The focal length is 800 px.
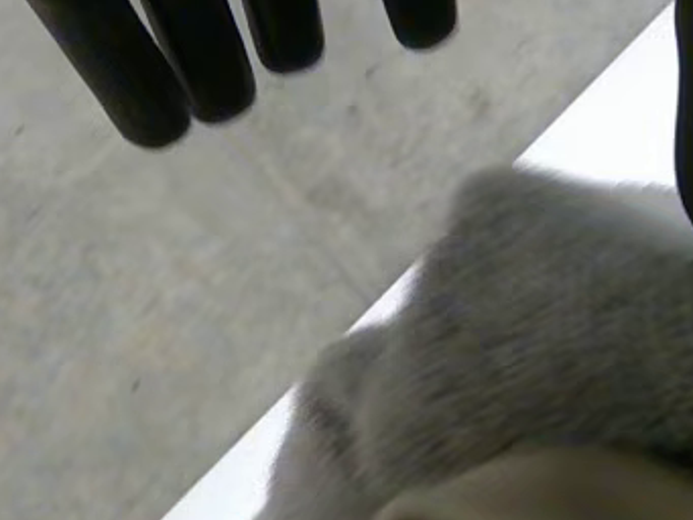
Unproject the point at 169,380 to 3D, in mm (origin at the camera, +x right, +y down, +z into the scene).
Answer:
(-150, 103, 697)

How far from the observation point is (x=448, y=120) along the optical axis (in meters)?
0.784

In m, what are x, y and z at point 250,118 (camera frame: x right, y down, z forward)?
(-0.084, -0.125, 0.705)

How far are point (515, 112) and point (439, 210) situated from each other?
0.134 metres

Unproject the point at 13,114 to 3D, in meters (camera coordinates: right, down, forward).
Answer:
(-0.261, -0.115, 0.630)

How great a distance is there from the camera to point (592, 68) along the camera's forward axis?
849 millimetres

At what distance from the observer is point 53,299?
2.151ft

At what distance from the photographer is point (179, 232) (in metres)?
0.689

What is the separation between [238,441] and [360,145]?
0.291 m

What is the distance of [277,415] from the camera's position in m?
0.716

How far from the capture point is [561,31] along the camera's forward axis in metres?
0.830

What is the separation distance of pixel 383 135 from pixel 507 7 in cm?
19.6

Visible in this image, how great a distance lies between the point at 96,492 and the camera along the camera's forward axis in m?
0.682

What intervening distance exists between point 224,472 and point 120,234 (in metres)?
0.220

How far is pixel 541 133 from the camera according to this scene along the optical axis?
0.828 metres

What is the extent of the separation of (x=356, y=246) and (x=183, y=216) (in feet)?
0.541

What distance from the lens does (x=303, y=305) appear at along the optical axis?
740mm

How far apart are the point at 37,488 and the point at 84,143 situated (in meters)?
0.282
